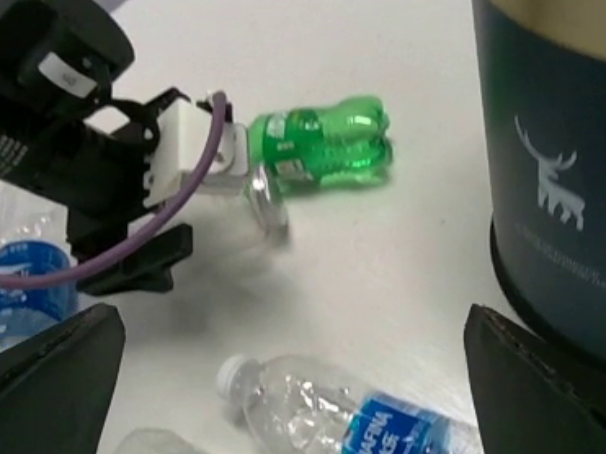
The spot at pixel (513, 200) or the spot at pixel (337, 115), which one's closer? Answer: spot at pixel (513, 200)
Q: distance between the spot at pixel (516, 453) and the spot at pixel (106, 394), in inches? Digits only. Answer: 3.4
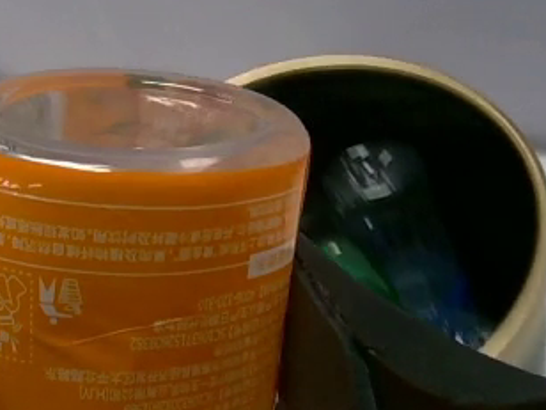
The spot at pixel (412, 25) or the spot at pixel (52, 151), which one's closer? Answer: spot at pixel (52, 151)
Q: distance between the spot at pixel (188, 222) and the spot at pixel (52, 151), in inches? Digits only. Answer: 0.8
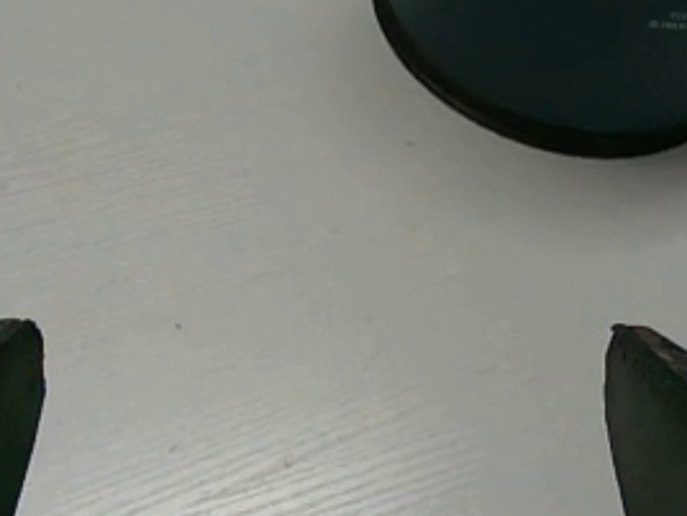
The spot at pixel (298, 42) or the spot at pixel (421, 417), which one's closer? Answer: spot at pixel (421, 417)
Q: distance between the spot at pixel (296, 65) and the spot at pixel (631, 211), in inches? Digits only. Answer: 7.8
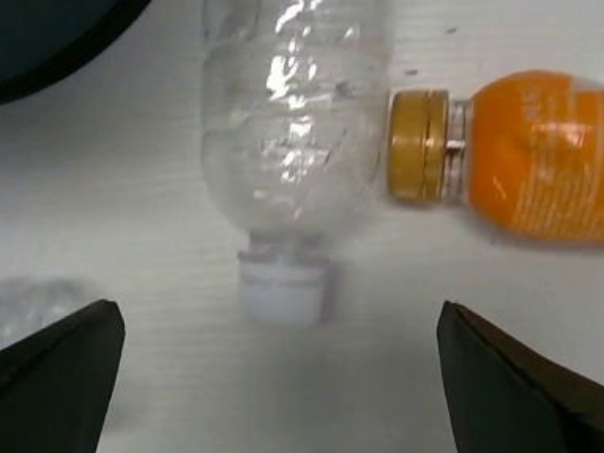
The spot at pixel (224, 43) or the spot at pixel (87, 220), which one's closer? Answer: spot at pixel (224, 43)
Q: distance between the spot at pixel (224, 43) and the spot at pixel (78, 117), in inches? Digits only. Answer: 3.3
